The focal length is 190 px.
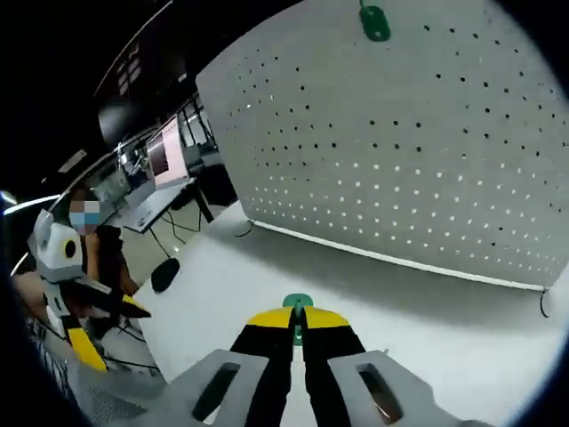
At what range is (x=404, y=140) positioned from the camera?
0.523 ft

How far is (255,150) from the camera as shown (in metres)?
0.302

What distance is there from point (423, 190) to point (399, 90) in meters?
0.113

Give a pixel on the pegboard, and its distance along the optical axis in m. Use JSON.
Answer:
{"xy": [400, 151], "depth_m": 0.169}

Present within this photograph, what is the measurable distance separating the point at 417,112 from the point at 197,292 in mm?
438

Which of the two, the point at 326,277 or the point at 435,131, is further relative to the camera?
the point at 326,277

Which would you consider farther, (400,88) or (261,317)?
(400,88)

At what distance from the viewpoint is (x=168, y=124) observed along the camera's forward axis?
1.632 ft

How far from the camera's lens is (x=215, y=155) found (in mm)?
2411

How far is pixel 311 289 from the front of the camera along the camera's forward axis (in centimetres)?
27.1

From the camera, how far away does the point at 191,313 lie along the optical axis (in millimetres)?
273

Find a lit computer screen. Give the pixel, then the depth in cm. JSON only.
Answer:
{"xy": [167, 151], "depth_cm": 55.7}

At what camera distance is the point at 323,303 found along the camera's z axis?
245 mm

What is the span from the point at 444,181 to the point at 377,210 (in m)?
0.099

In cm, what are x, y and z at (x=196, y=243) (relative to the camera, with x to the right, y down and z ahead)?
(-27.4, 6.8, 46.2)

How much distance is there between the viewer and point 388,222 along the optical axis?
23.3 cm

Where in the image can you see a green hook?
[297,305]

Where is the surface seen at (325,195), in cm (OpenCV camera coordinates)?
(4.4, -3.4, 27.3)

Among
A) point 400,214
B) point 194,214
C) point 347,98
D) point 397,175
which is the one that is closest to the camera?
point 347,98

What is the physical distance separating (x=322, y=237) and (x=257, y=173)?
0.168 metres
